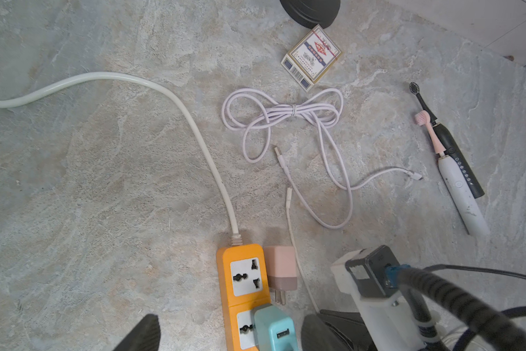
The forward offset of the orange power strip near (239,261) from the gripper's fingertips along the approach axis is 12.2 cm.
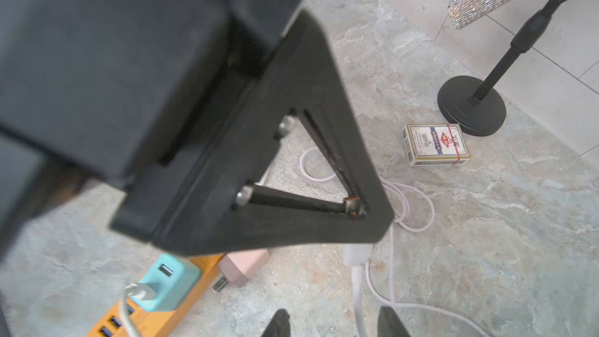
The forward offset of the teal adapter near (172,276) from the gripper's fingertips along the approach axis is 9.2 cm.
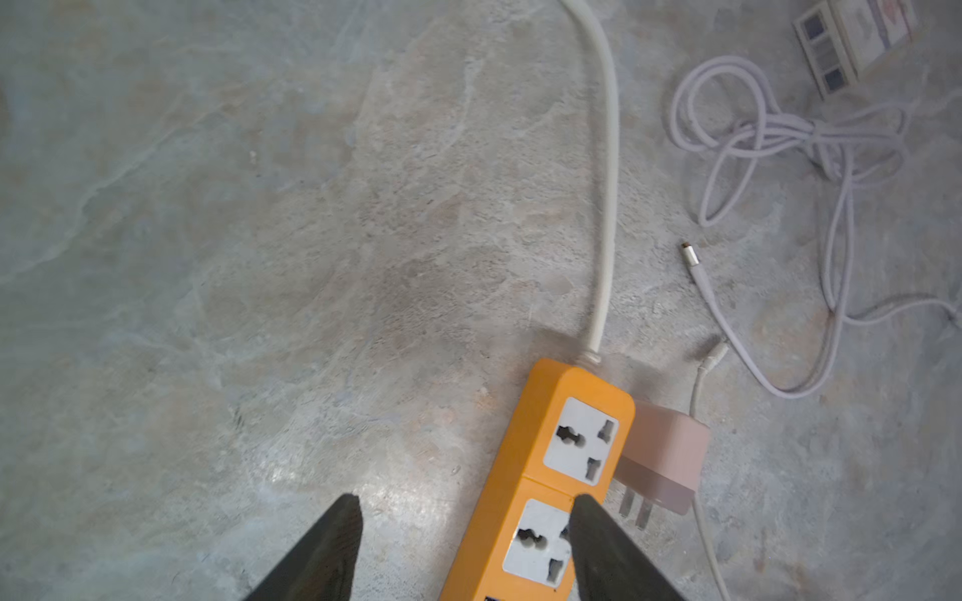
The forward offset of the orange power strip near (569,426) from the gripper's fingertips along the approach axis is 5.8 cm.
